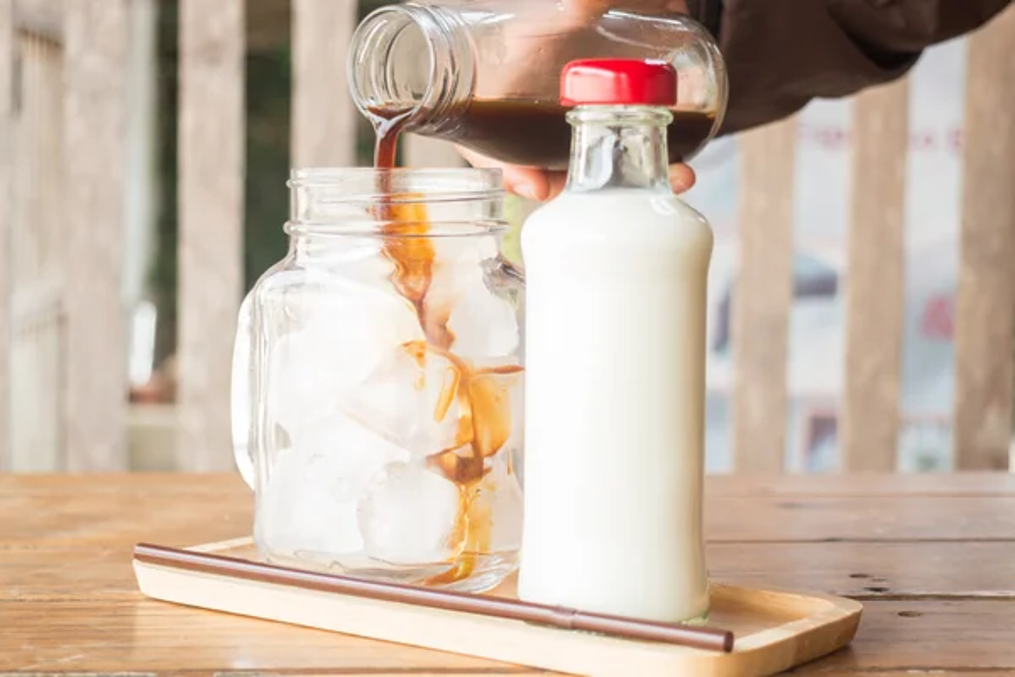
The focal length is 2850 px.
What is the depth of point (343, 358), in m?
0.962
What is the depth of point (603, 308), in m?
0.889
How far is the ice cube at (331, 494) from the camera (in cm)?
96.5
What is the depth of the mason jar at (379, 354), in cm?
96.7
